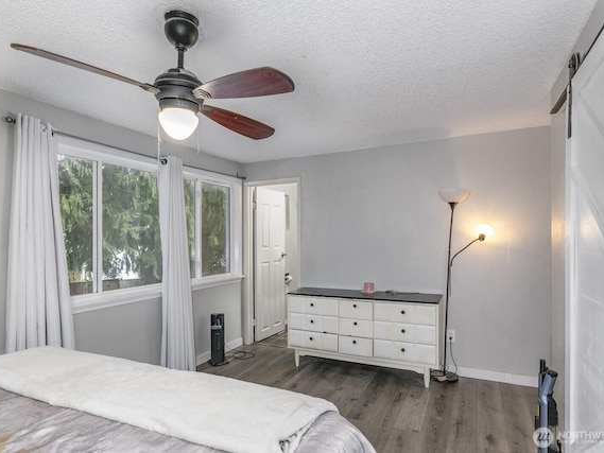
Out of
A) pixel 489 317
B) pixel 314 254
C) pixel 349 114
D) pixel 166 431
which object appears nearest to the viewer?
pixel 166 431

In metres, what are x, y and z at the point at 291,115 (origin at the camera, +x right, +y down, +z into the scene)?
(-0.09, -0.91, 2.97)

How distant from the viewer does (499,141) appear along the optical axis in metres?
3.51

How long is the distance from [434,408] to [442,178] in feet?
6.99

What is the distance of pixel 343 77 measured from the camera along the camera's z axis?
2.30 m

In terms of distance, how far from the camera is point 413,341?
133 inches

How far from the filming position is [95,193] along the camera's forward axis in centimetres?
305

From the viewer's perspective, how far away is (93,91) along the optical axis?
2446 millimetres

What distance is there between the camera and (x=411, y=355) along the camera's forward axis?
133 inches

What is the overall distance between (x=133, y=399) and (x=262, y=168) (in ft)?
11.7

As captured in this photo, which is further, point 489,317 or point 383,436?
point 489,317

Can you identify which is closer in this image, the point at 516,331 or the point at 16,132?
the point at 16,132

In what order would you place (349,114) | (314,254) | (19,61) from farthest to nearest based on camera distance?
1. (314,254)
2. (349,114)
3. (19,61)

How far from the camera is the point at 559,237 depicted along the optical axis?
7.60ft

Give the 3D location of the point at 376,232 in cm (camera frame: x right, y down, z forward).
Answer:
(81, 7, 403)

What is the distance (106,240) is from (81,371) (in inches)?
66.6

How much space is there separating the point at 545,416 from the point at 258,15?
82.1 inches

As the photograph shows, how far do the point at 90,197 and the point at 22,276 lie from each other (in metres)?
0.88

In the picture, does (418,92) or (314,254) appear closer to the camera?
(418,92)

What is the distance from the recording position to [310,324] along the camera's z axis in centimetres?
381

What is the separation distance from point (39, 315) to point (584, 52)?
3.47 metres

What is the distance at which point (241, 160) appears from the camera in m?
4.61

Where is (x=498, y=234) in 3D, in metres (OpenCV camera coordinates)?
(1.86, 0.08, 3.52)
